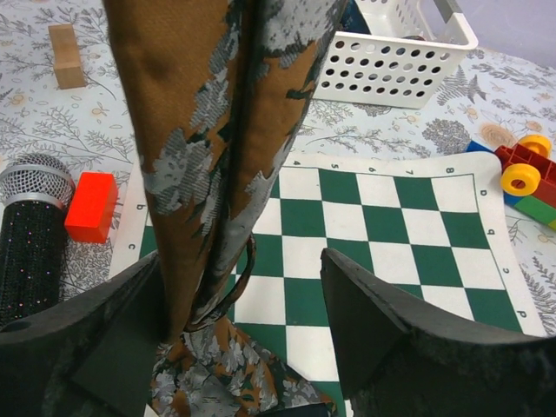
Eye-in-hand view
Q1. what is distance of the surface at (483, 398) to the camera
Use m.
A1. The camera is 0.055m from the surface at (483, 398).

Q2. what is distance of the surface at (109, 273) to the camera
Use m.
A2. The camera is 0.267m from the surface at (109, 273).

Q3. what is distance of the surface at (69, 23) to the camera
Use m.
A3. The camera is 0.423m from the surface at (69, 23).

